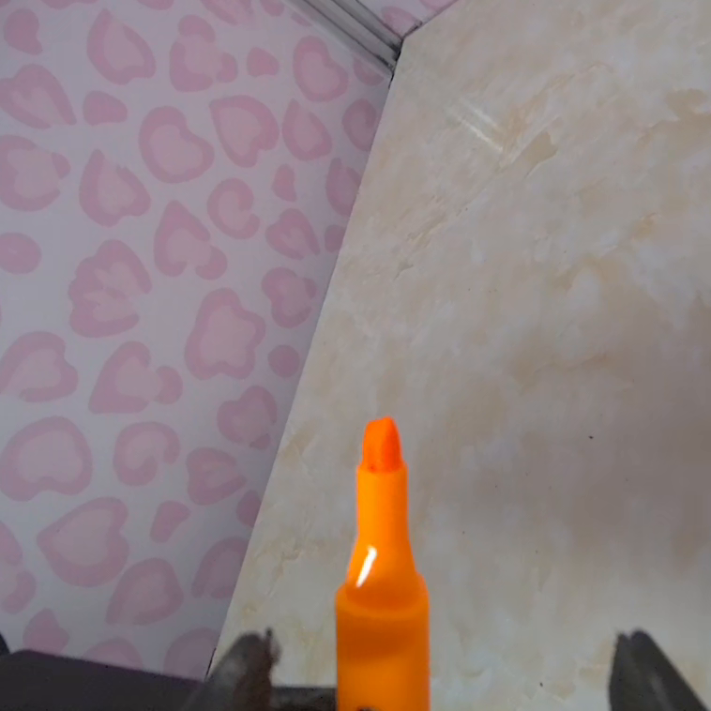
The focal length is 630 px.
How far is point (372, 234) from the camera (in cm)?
59.5
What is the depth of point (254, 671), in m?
0.087
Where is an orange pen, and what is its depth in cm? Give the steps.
Pixel: (383, 598)
Edge pixels: (336, 628), (428, 627)
Apparent size = √((428 - 336)² + (628 - 627)²) = 92 px
Physical size ≈ 1.4 cm
Distance from the camera = focal length · physical size / apparent size = 630 · 1.4 / 92 = 9.6 cm
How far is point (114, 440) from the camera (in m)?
0.589
